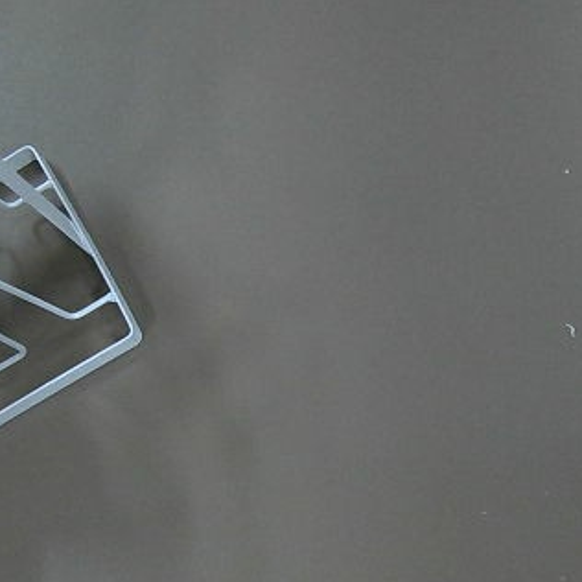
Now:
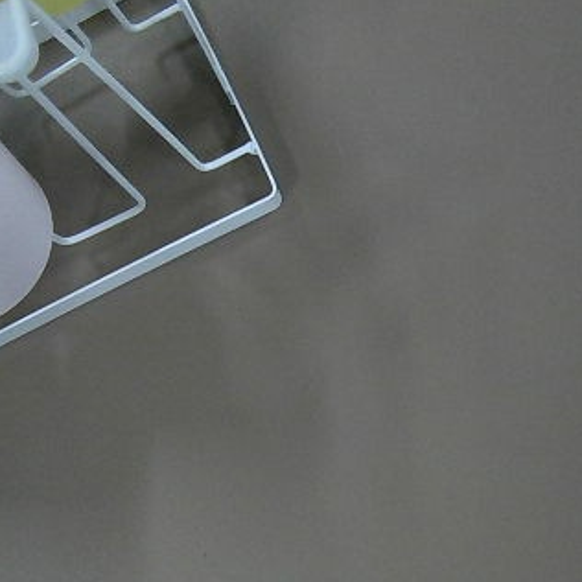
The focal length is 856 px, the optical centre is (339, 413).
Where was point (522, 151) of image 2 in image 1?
[336, 281]
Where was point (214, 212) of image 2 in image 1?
[87, 350]
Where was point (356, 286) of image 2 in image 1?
[208, 403]
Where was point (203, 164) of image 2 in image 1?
[71, 314]
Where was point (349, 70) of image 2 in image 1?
[191, 225]
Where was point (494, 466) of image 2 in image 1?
[331, 547]
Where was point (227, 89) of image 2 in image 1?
[88, 250]
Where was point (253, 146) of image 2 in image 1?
[112, 295]
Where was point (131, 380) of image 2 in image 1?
[25, 498]
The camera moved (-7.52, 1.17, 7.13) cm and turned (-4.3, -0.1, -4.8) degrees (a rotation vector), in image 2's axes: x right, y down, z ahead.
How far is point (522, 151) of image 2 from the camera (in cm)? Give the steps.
Same point in image 1: (336, 281)
Lens distortion: small
Corrected for the turn = (336, 281) rotated by (4.3, 0.1, 4.8) degrees = (351, 215)
Disparity in x = 351 − 522 = -171 px
Pixels from centre = 351 − 339 = 12 px
Depth = (focal length × move right − pixels from centre × move ahead) ÷ disparity = (856 × (-7.52) − 12 × 7.13) ÷ (-171) = (-6437.12 − 85.56) ÷ (-171) = -6522.68 ÷ (-171) = 38.1 cm
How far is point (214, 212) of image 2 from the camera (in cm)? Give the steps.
Same point in image 1: (87, 350)
Lens distortion: small
Corrected for the turn = (87, 350) rotated by (4.3, 0.1, 4.8) degrees = (95, 264)
Disparity in x = 95 − 214 = -119 px
Pixels from centre = 95 − 339 = -244 px
Depth = (focal length × move right − pixels from centre × move ahead) ÷ disparity = (856 × (-7.52) − (-244) × 7.13) ÷ (-119) = (-6437.12 − (-1739.72)) ÷ (-119) = -4697.4 ÷ (-119) = 39.5 cm
